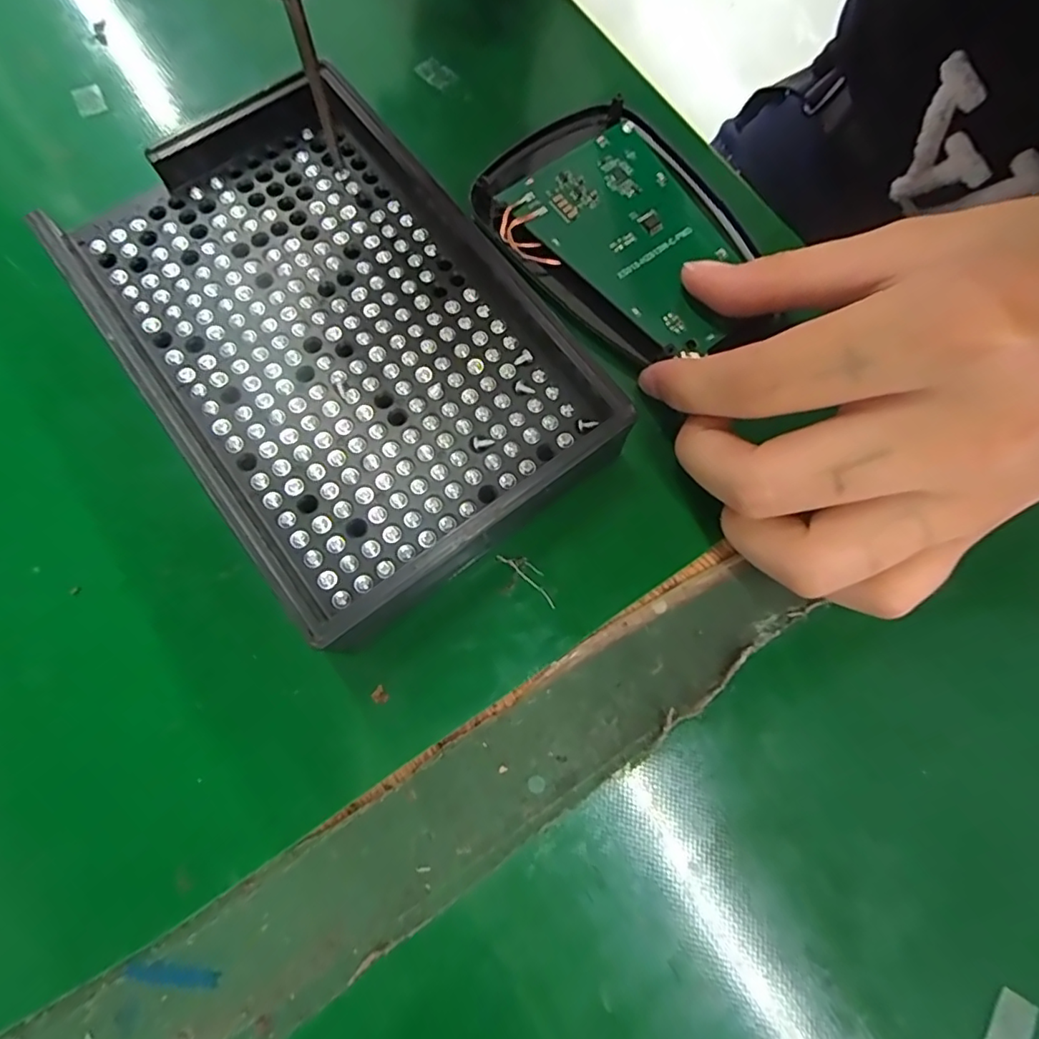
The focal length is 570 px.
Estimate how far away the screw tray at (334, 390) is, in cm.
14.9
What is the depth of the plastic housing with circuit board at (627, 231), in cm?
17.1
